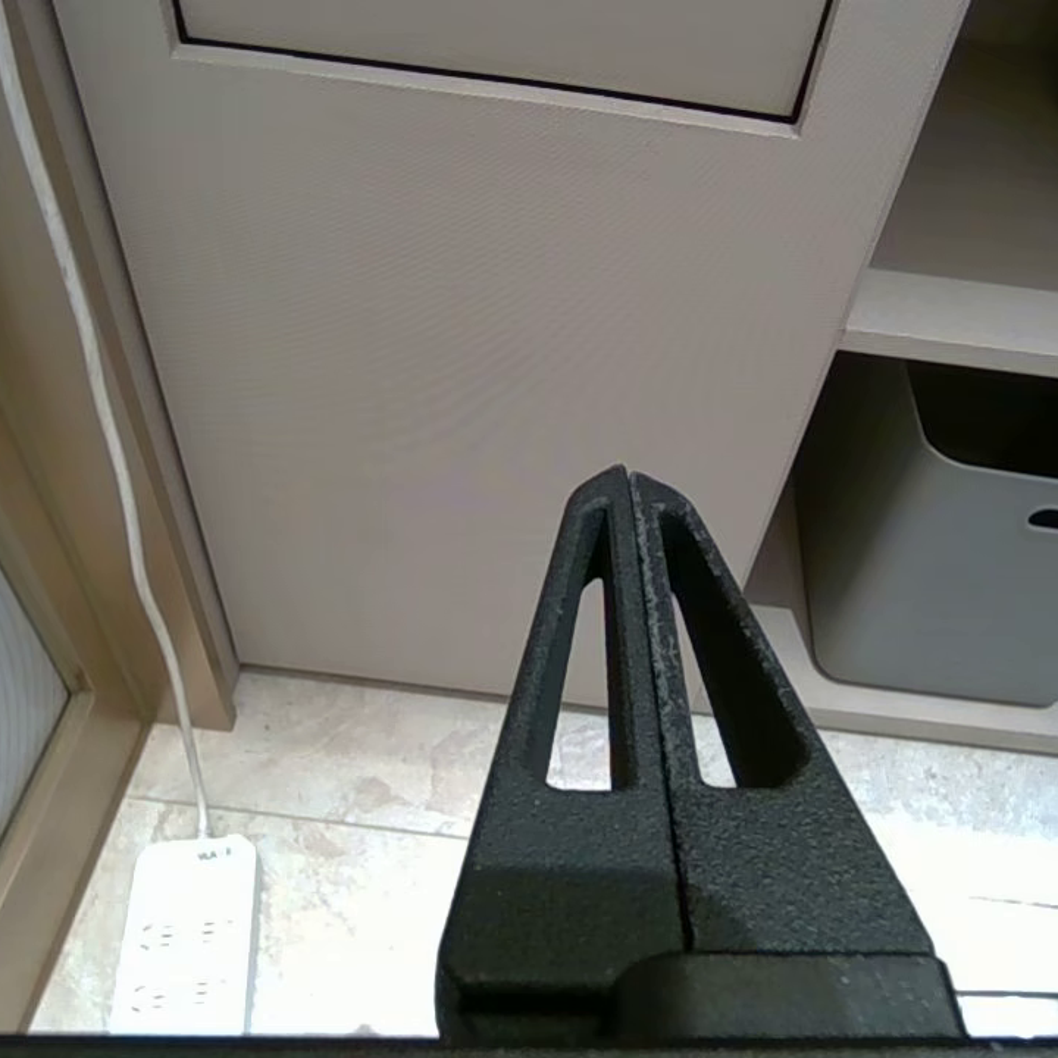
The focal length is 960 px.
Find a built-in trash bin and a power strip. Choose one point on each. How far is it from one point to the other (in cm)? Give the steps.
Built-in trash bin: at (1019, 501), depth ≈ 64.4 cm
Power strip: at (188, 942), depth ≈ 67.3 cm
Gap across the image ≈ 65.2 cm
Depth gap = 67.3 - 64.4 = 2.9 cm
Straight-line distance = √(gap across the image² + depth gap²) = √(65.2² + 2.9²) = 65.3 cm
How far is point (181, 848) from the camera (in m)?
0.72
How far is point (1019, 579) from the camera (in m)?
0.71
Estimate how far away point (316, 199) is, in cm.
49.4
